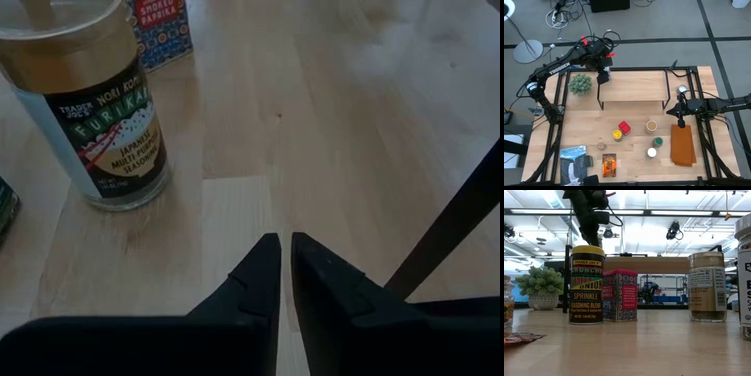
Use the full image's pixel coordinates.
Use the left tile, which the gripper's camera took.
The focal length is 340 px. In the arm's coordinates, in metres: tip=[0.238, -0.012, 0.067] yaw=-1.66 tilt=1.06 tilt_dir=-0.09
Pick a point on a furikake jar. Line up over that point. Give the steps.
Furikake jar: pixel (83, 99)
Where the gripper would land: (270, 329)
Error right in the picture ≈ -0.087 m
Error up in the picture ≈ 0.072 m
Picture right, in the arm's axes = (cos(yaw), sin(yaw)) = (cos(-1.66), sin(-1.66)) = (-0.089, -0.996)
Picture up, in the arm's axes = (-sin(yaw), cos(yaw)) = (0.996, -0.089)
Move = error right · picture right + error up · picture up = -0.087 · (-0.089, -0.996) + 0.072 · (0.996, -0.089) = (0.079, 0.080) m
Target = tip + move = (0.238, -0.012) + (0.079, 0.080) = (0.317, 0.068) m
Length of the move = √(0.079² + 0.080²) = 0.112 m
Lined up before moving (within 0.02 m)? 0.112 ≥ 0.02, so no
